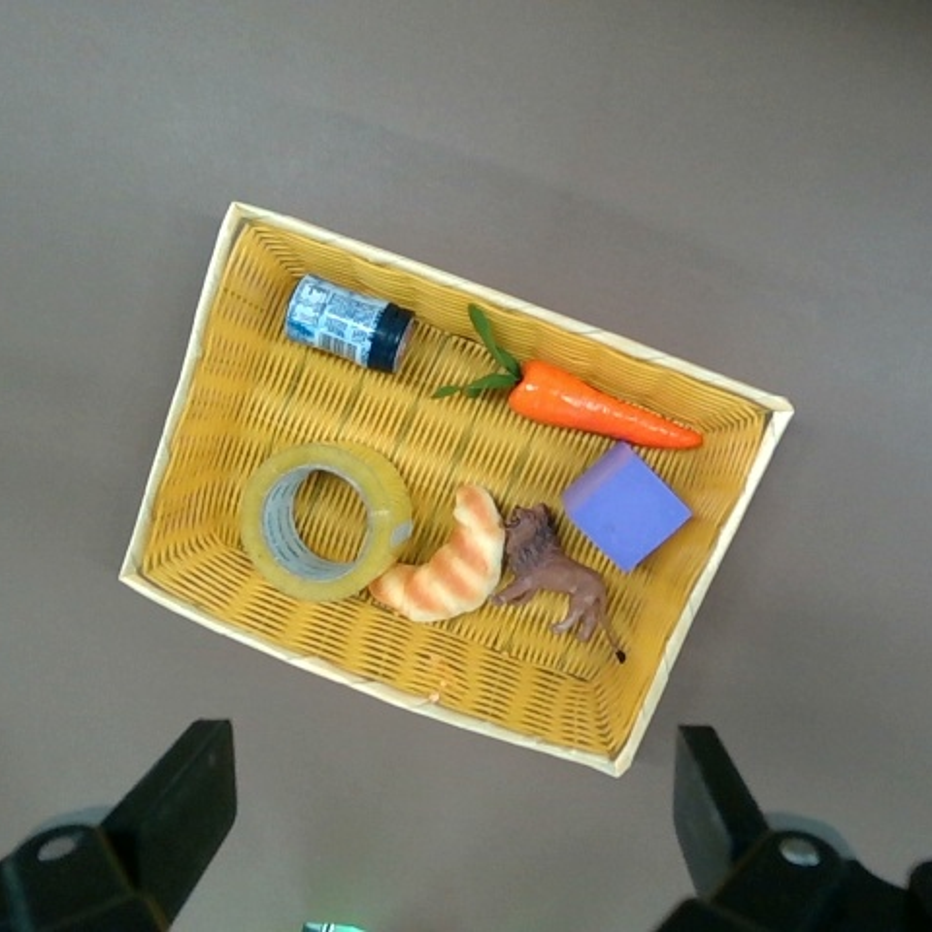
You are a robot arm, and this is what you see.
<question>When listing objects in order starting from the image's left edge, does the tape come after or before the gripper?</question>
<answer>before</answer>
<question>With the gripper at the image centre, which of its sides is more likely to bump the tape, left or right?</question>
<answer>left</answer>
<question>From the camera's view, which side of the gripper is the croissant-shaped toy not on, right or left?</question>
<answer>right</answer>
